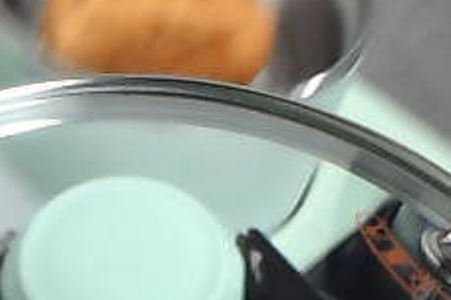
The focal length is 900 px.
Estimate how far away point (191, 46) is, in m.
0.341
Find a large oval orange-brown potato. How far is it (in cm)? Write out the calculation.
Pixel: (177, 10)
Endpoints: (48, 2), (274, 20)
Size in pixels = sqrt((274 - 48)**2 + (20 - 2)**2) = 227 px
Physical size ~ 8.9 cm
Distance from the camera = focal length * physical size / size in pixels = 900 * 8.9 / 227 = 35.3 cm
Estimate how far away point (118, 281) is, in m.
0.108
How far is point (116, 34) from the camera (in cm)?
33.9
